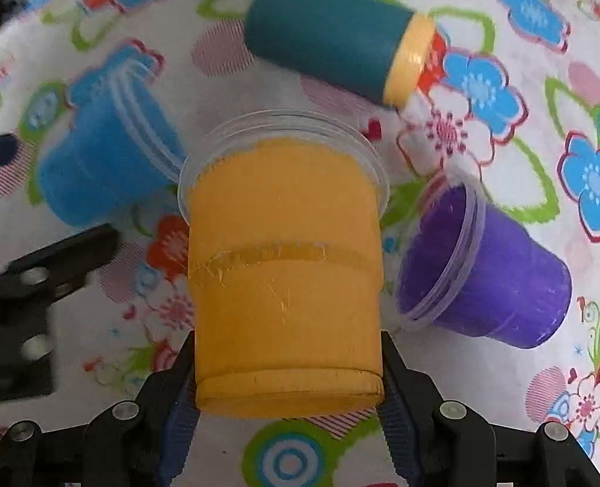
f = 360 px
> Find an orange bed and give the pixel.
Not in frame
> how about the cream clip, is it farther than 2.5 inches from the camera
No cream clip in view
> At which pixel can you see a blue cup, and how far away, in inches?
x=102, y=163, 6.2 inches
> Compare the point at x=350, y=388 with the purple cup: which one is closer to the camera?
The point at x=350, y=388
